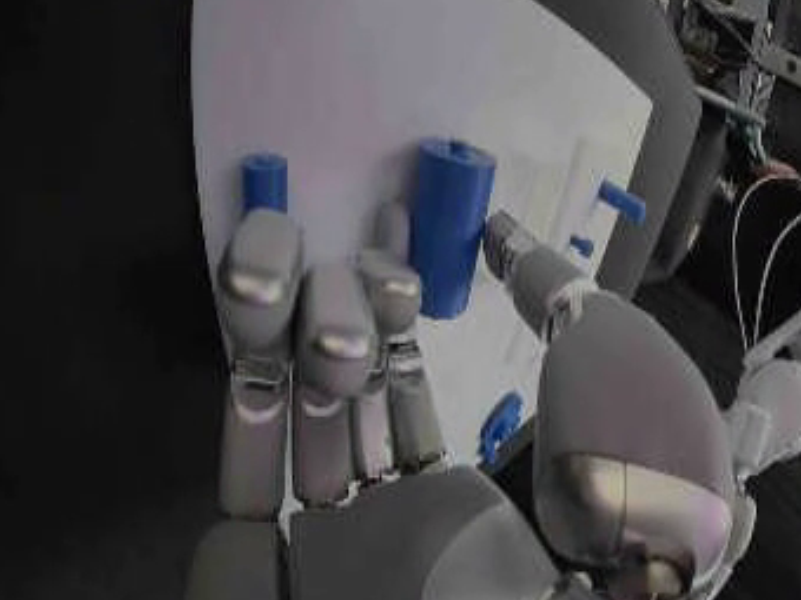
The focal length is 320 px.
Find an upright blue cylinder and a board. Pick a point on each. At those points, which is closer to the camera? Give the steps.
Upright blue cylinder: at (451, 222), depth ~ 12.2 cm
Board: at (342, 31), depth ~ 8.7 cm
Depths: 8.7 < 12.2
Closer: board
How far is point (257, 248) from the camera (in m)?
0.063
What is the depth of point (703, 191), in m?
1.078
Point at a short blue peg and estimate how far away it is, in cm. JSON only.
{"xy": [267, 182], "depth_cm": 8.1}
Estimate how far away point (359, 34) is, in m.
0.090
